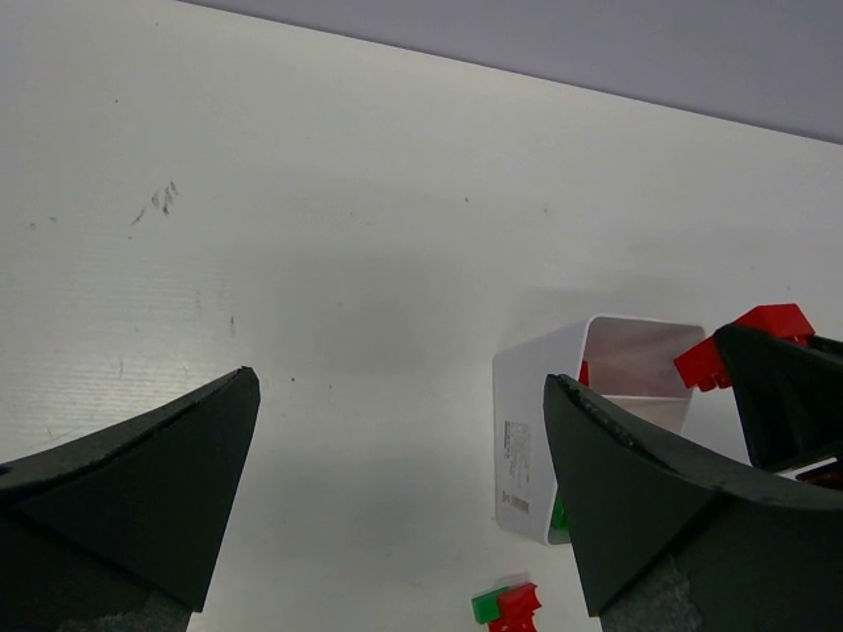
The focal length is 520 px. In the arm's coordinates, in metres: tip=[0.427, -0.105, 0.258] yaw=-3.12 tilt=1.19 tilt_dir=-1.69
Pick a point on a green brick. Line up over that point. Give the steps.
Green brick: pixel (484, 605)
Where the gripper would land: (302, 431)
Gap right in the image ≈ 0.141 m
Gap up in the image ≈ -0.123 m
Image right, in the arm's axes = (cos(yaw), sin(yaw)) = (cos(-3.12), sin(-3.12)) = (-1.000, -0.022)
Image up, in the arm's axes = (-sin(yaw), cos(yaw)) = (0.022, -1.000)
Move = gap right * image right + gap up * image up = 0.141 * (-1.000, -0.022) + (-0.123) * (0.022, -1.000) = (-0.144, 0.120) m
Goal = tip + move = (0.427, -0.105) + (-0.144, 0.120) = (0.283, 0.015) m
Length of the move = sqrt((-0.144)^2 + 0.120^2) = 0.187 m
Already lined up (within 0.02 m)? 0.187 >= 0.02, so no
